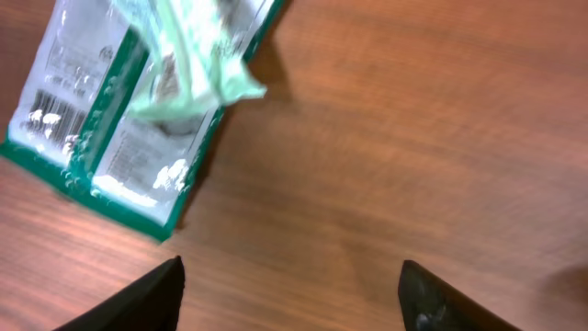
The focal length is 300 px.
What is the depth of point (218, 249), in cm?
22.0
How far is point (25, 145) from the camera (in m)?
0.210
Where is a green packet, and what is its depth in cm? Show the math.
Pixel: (119, 161)
Edges: (29, 74), (205, 152)
Size in pixels = √((205 - 29)² + (152 - 74)²) = 193 px
Real size ≈ 13.1 cm
Distance = focal length · real size / size in pixels = 300 · 13.1 / 193 = 20.4 cm
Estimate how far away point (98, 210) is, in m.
0.211
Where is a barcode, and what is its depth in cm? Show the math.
Pixel: (53, 123)
Edges: (31, 108), (78, 132)
Size in pixels = √((78 - 31)² + (132 - 108)²) = 53 px
Real size ≈ 3.6 cm
Distance = focal length · real size / size in pixels = 300 · 3.6 / 53 = 20.4 cm
